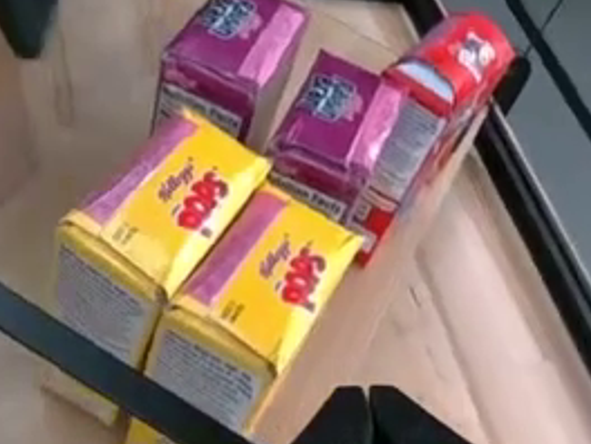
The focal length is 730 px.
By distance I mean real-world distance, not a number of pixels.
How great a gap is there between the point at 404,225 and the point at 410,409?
0.35 meters

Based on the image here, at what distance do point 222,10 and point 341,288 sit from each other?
0.16 meters

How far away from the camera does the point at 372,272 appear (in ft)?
1.35

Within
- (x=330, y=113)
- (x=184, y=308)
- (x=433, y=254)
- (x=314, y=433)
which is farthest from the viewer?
(x=433, y=254)

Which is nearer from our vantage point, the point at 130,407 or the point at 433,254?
the point at 130,407

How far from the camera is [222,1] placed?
313 mm

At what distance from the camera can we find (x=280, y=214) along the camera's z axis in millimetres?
247

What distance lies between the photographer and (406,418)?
0.295 ft

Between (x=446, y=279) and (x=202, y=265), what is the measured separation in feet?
0.95

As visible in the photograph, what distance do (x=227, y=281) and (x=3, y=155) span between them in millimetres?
276

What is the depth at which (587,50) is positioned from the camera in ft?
8.46

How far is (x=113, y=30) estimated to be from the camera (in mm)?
547

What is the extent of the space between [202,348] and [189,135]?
0.07m

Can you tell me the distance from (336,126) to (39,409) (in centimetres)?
17.3

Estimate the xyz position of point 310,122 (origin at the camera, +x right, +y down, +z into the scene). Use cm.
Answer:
(0.6, -3.7, 28.1)

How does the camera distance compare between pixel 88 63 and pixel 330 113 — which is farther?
pixel 88 63

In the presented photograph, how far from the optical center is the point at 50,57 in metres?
0.51

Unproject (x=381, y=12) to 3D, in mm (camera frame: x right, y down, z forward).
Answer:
(76, -184, 660)

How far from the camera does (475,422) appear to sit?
41.9 cm

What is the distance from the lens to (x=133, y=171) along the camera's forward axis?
0.769 feet

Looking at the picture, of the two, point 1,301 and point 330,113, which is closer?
point 1,301

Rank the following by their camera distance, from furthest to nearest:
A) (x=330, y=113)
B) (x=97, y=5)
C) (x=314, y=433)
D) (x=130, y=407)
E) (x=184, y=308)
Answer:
1. (x=97, y=5)
2. (x=330, y=113)
3. (x=184, y=308)
4. (x=130, y=407)
5. (x=314, y=433)

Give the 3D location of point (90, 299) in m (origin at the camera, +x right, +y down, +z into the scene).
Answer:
(-0.066, 0.025, 0.235)
